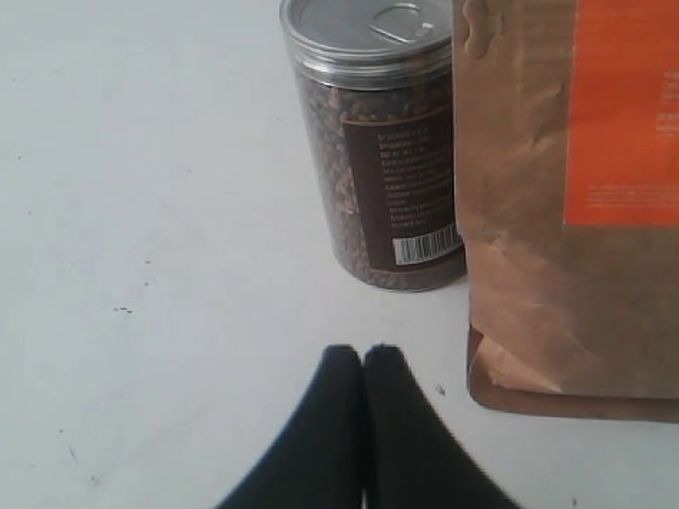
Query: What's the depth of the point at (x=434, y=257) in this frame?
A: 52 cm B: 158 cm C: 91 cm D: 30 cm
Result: D: 30 cm
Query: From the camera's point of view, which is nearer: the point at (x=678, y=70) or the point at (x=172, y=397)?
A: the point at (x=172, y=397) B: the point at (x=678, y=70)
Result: B: the point at (x=678, y=70)
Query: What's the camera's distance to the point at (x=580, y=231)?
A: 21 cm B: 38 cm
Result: A: 21 cm
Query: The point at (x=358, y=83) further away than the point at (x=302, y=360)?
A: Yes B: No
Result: B: No
